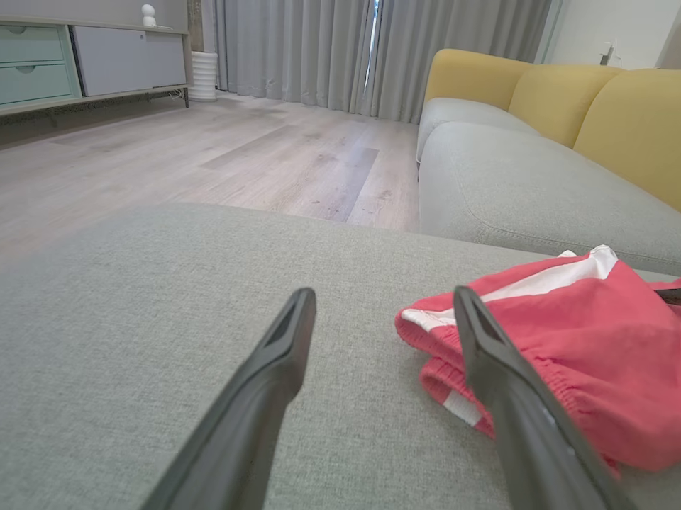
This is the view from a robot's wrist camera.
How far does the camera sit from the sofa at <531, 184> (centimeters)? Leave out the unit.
65.0
